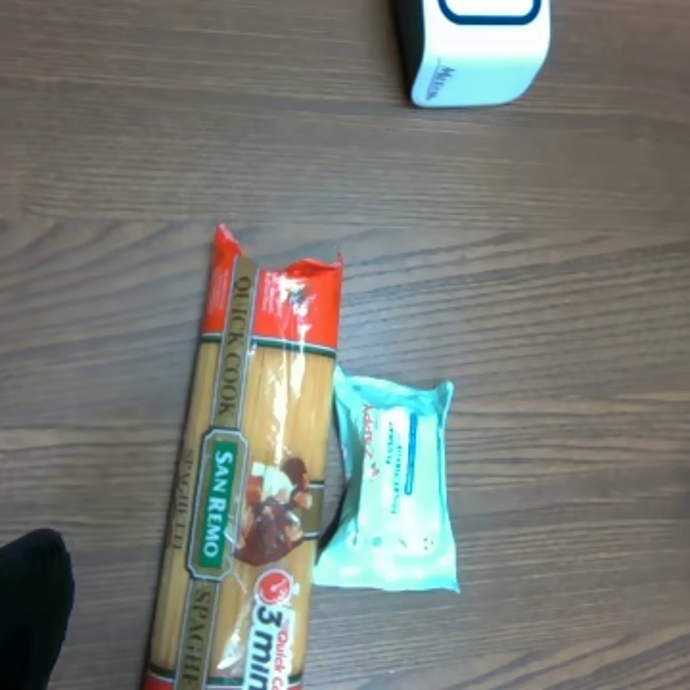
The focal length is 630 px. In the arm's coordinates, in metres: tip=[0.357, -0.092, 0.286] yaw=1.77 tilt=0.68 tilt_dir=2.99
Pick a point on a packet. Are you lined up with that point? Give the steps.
Packet: pixel (391, 552)
Spot straight below the gripper: (257, 489)
Error right in the picture ≈ 0.078 m
Error up in the picture ≈ -0.037 m
Picture right, in the arm's axes = (cos(yaw), sin(yaw)) = (cos(1.77), sin(1.77)) = (-0.198, 0.980)
Picture up, in the arm's axes = (-sin(yaw), cos(yaw)) = (-0.980, -0.198)
Move = error right × picture right + error up × picture up = 0.078 × (-0.198, 0.980) + (-0.037) × (-0.980, -0.198) = (0.021, 0.084) m
Goal = tip + move = (0.357, -0.092) + (0.021, 0.084) = (0.378, -0.008) m
Distance to move = √(0.021² + 0.084²) = 0.087 m
Lined up (within 0.02 m)? 0.087 ≥ 0.02, so no
